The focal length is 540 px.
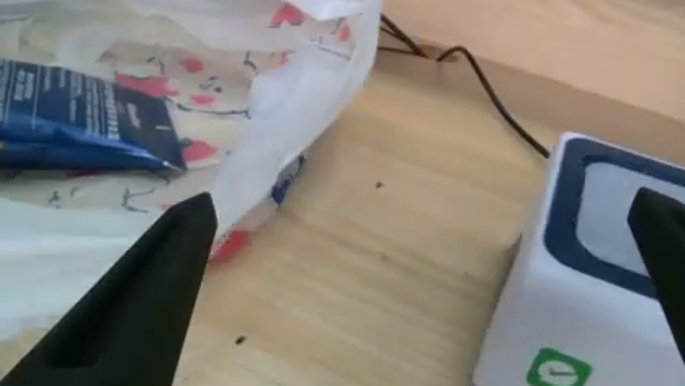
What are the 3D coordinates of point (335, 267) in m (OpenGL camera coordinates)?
(-0.003, -0.035, -0.247)

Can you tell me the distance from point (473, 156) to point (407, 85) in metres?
0.113

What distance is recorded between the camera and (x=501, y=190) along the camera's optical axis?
329 mm

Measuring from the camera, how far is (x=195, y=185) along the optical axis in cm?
27.7

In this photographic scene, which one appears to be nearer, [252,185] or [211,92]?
[252,185]

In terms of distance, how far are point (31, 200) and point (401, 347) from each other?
17.6 centimetres

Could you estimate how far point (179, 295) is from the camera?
0.324 feet

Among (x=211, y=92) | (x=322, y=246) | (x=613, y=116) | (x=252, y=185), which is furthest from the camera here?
(x=613, y=116)

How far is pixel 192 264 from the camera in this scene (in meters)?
0.106

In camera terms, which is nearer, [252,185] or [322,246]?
[252,185]

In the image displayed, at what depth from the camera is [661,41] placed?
48.8 centimetres

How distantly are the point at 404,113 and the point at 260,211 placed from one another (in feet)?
0.601

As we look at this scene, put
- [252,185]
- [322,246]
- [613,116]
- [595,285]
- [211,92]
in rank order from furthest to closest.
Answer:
1. [613,116]
2. [211,92]
3. [322,246]
4. [252,185]
5. [595,285]

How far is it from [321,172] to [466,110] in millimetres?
168

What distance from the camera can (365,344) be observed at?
211mm

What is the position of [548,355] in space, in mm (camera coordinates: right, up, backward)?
(73, -57, -180)

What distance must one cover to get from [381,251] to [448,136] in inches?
5.87

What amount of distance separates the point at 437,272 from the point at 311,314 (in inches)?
2.68

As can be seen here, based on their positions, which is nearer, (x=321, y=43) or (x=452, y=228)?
(x=452, y=228)

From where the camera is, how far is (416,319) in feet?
0.742

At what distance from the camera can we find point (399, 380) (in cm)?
19.9

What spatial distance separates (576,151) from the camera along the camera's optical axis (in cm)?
23.5

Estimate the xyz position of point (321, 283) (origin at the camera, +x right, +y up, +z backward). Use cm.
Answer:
(-0.9, -4.0, -23.6)
